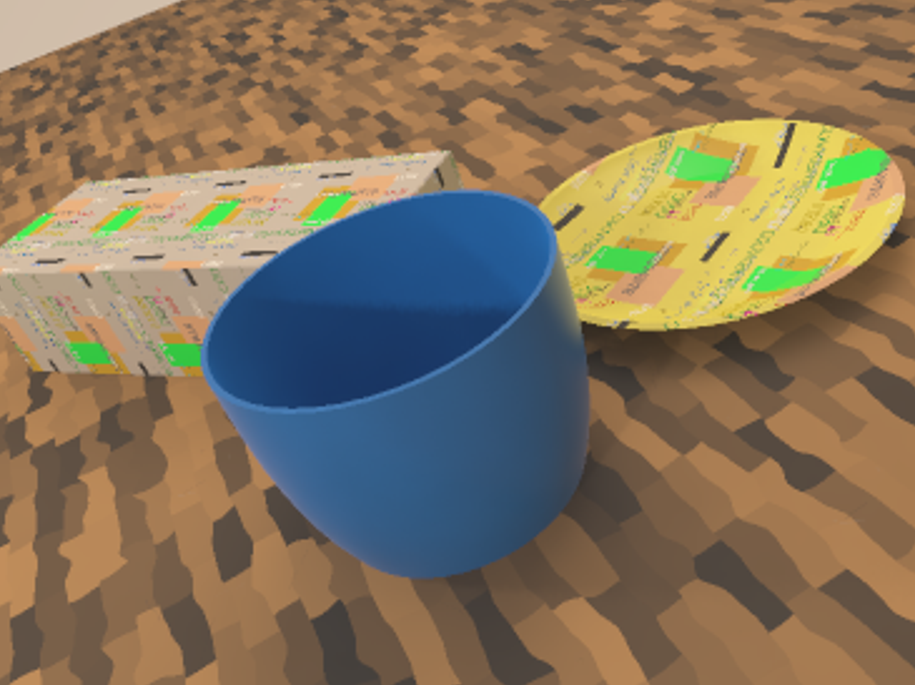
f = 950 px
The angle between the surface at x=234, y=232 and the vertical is 90 degrees.
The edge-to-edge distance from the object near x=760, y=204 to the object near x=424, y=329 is 2 centimeters.
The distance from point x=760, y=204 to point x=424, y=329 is 17 centimeters.
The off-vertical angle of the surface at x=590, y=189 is 62 degrees.
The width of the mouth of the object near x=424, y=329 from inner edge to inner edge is 12 centimeters.
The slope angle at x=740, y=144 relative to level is 27 degrees.
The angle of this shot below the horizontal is 33 degrees.
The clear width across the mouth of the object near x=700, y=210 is 17 centimeters.
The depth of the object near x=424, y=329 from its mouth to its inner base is 9 centimeters.
